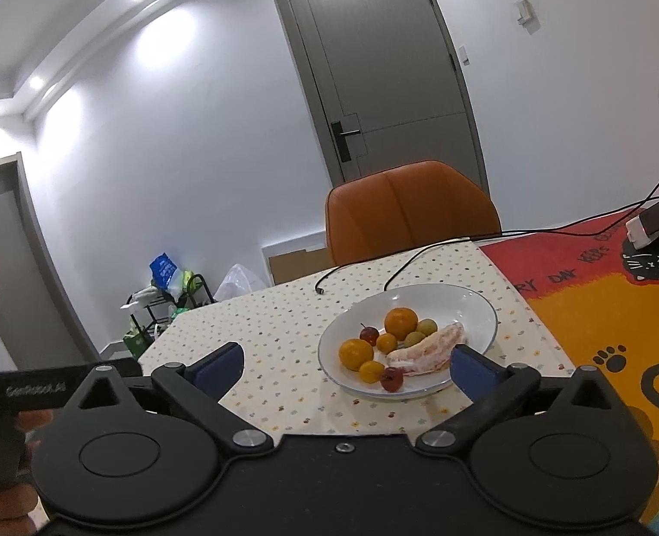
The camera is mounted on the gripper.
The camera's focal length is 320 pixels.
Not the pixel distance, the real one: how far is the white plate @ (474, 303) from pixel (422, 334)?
The distance is about 7.7 centimeters.
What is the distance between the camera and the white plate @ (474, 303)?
Its depth is about 36.2 centimeters.
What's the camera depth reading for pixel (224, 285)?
Around 183.8 centimeters.
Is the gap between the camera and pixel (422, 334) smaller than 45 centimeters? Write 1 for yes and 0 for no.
1
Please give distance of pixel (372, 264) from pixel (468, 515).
roughly 62.9 centimeters
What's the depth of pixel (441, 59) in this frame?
The depth is 146.2 centimeters.
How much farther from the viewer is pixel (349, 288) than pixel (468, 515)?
55.6 centimeters more distance.
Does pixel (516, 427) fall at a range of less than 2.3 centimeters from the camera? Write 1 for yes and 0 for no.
0
